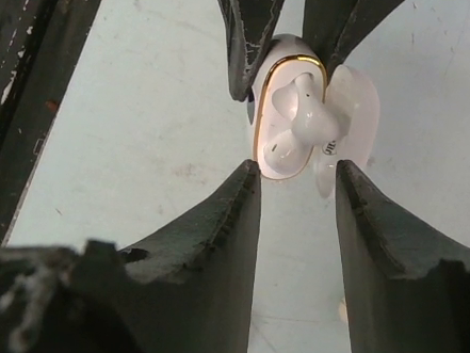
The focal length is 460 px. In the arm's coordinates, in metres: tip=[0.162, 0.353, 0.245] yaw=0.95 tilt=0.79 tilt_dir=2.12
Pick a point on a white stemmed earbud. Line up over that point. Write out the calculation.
White stemmed earbud: pixel (314, 130)
Where the gripper would land: (282, 157)
Offset right in the image ≈ 0.007 m
Offset up in the image ≈ 0.011 m
Image right, in the arm's axes = (cos(yaw), sin(yaw)) = (cos(0.95), sin(0.95)) = (0.582, 0.813)
Image up, in the arm's axes = (-sin(yaw), cos(yaw)) = (-0.813, 0.582)
Move = offset right × image right + offset up × image up = 0.007 × (0.582, 0.813) + 0.011 × (-0.813, 0.582) = (-0.005, 0.012) m
New position = tip + move = (0.162, 0.353) + (-0.005, 0.012) = (0.157, 0.365) m
Distance to move = √((-0.005)² + 0.012²) = 0.013 m
Lined up before the move (within 0.02 m)? 0.013 < 0.02, so yes
